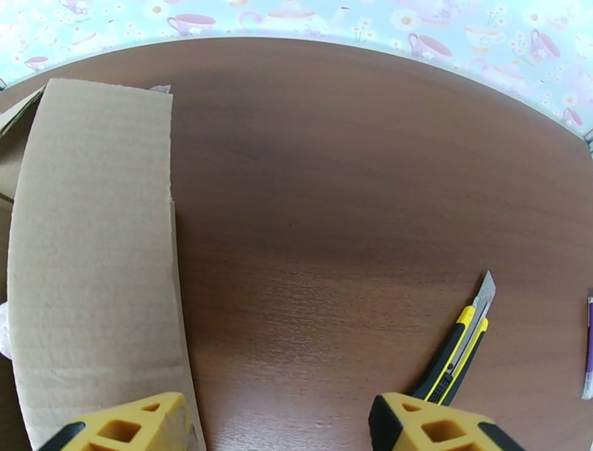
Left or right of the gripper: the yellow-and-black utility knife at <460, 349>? Right.
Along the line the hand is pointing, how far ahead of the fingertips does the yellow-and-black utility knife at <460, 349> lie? 0.097 m.
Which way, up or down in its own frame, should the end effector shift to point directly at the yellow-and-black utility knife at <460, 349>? Down.
